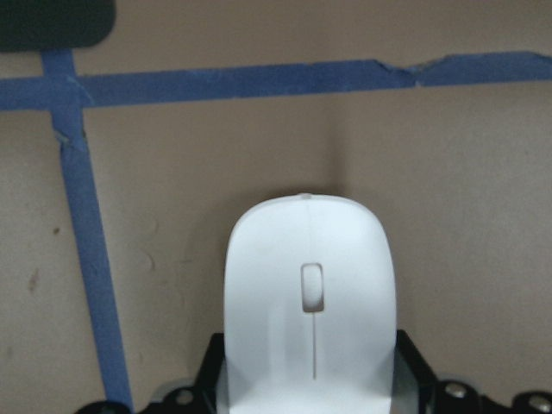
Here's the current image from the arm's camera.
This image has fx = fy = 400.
<question>I'd like the distance from the camera to the point at x=21, y=174.</question>
<answer>The point at x=21, y=174 sits about 13.5 centimetres away.</answer>
<question>Out of the point at x=387, y=72 and the point at x=536, y=288, which one is the farther away?</question>
<answer>The point at x=536, y=288 is farther.</answer>
<question>Less than 23 centimetres from the camera: is that where the point at x=265, y=219 is?</question>
<answer>Yep</answer>
<question>camera to the point at x=446, y=209 distance pls</question>
<answer>It's about 14.9 centimetres away.</answer>
<question>Determine whether the point at x=17, y=313 is located at a distance greater than 10 centimetres from the camera.</question>
<answer>Yep</answer>
<question>The point at x=141, y=103: more than 7.8 centimetres from the lens or not?</question>
<answer>Yep</answer>
